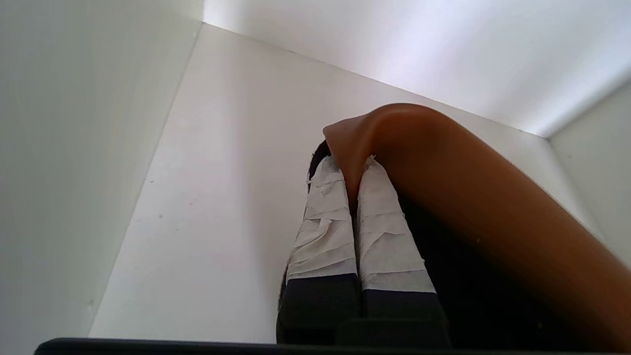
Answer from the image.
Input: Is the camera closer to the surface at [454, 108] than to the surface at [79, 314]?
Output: no
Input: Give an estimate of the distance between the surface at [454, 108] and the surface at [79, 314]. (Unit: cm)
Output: 65.3
